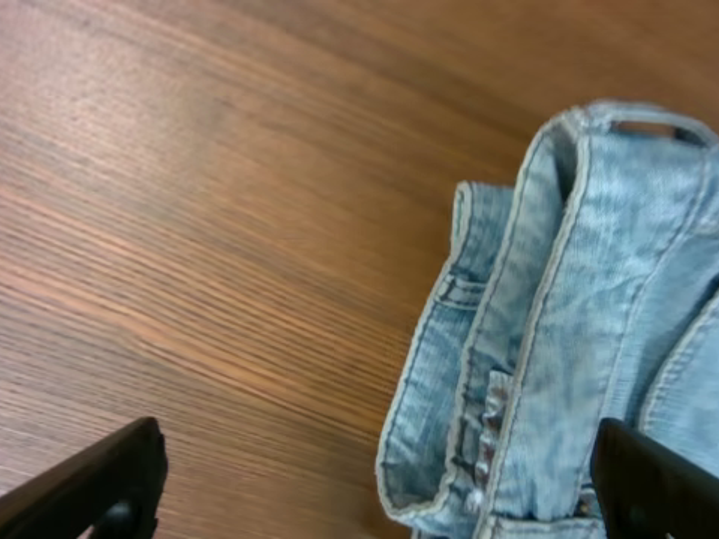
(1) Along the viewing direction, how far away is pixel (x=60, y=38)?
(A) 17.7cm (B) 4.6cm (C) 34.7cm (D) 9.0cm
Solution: A
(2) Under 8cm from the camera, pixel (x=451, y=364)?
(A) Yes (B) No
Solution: B
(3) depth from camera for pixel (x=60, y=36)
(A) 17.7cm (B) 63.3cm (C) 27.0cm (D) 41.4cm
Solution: A
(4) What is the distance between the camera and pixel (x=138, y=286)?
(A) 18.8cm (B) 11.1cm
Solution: A
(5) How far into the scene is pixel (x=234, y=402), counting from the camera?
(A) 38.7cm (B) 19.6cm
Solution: B
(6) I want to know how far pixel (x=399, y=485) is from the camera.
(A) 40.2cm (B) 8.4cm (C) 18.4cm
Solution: C
